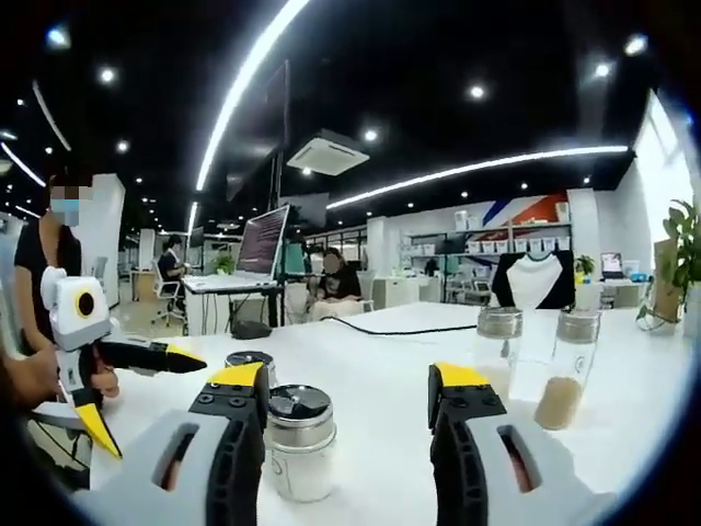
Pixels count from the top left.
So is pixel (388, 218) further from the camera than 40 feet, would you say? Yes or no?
no

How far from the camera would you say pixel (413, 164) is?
12.6 feet

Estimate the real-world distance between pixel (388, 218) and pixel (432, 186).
4.8 feet

